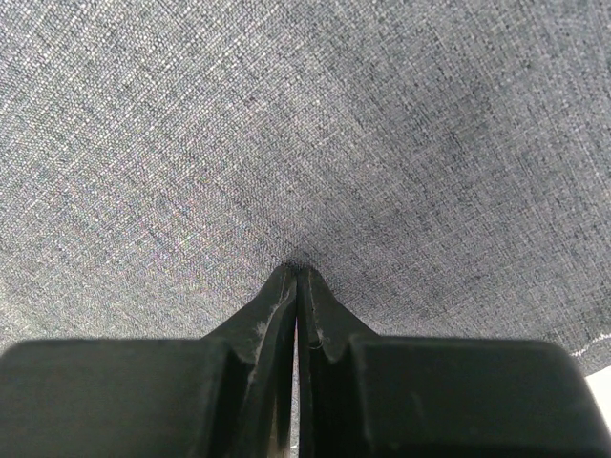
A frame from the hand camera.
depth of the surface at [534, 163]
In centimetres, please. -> approximately 12 cm
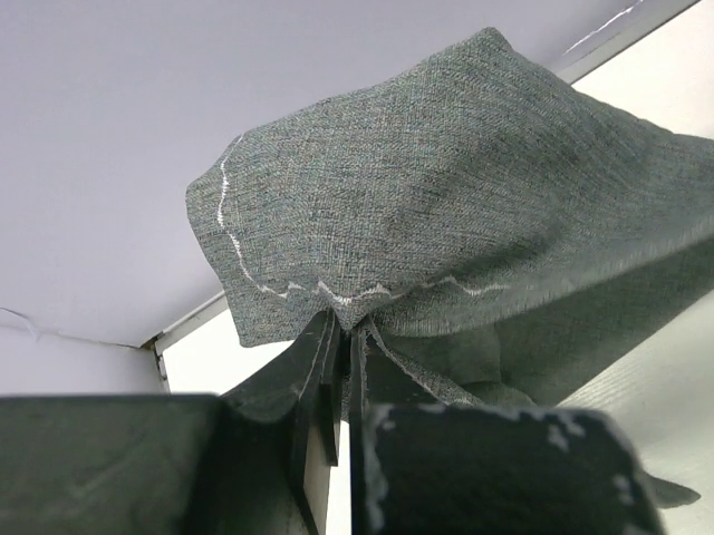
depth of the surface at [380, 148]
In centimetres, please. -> approximately 12 cm
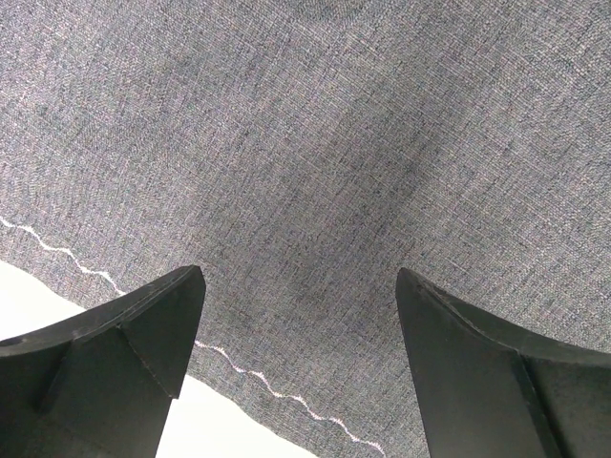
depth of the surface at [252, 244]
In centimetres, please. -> approximately 17 cm
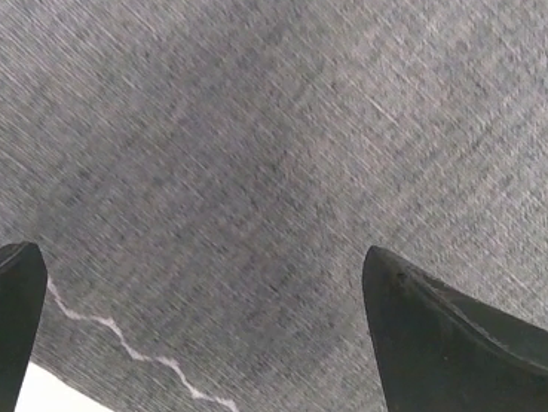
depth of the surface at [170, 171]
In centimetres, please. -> approximately 16 cm
